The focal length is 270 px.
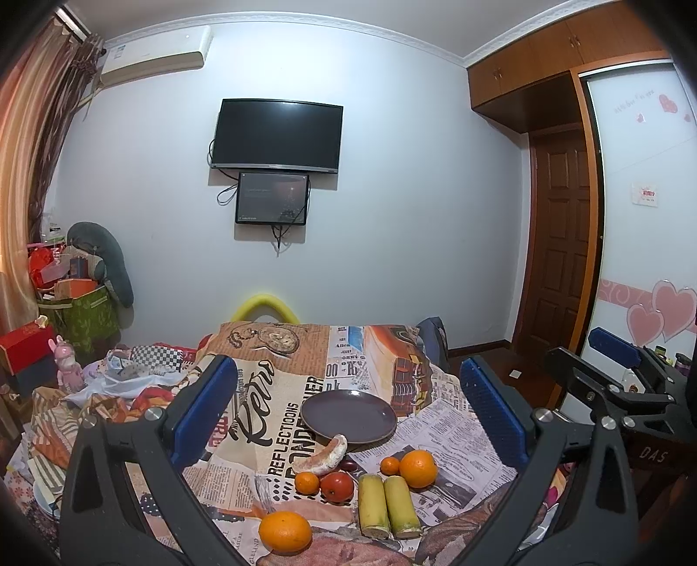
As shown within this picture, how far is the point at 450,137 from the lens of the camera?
1.671 m

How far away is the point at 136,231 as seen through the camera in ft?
3.988

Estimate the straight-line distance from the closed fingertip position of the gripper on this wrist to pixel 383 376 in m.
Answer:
0.587

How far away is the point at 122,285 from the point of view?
3.773 ft

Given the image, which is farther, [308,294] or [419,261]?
[419,261]

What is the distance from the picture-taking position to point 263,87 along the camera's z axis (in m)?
1.272

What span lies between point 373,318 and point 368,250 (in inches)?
17.99

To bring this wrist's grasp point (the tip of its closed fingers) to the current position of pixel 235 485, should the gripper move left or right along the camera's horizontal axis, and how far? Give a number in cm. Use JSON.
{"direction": "left", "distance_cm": 16.6}

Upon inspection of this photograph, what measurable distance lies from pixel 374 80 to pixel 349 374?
178.8 cm

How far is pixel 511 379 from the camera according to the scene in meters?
1.656

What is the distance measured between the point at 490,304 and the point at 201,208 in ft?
7.437

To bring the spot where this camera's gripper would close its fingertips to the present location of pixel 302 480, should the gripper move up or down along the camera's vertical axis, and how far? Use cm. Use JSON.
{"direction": "down", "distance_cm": 25.3}

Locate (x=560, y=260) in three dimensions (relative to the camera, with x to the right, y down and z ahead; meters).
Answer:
(1.690, -0.163, 1.643)

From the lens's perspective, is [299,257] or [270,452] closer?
[270,452]

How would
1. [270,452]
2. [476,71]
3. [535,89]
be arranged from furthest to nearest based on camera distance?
[476,71]
[535,89]
[270,452]

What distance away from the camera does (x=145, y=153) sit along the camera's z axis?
114.0 centimetres

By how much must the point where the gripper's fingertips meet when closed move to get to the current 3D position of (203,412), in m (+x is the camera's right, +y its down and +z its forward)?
(-0.052, 0.013, -0.054)

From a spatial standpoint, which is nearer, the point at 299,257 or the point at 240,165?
the point at 240,165

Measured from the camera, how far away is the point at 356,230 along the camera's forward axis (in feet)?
5.296

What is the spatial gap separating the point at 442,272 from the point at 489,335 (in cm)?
86.5

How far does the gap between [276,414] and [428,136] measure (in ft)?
6.101

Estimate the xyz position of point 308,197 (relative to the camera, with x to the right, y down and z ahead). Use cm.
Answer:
(-23.5, -48.6, 149.6)

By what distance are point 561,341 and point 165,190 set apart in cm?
298.1

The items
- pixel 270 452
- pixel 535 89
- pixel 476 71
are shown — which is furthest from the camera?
pixel 476 71

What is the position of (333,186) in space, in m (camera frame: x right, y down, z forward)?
(-0.090, -0.557, 1.526)

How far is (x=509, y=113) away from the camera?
1541 millimetres

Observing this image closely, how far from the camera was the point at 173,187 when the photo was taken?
1.250 metres
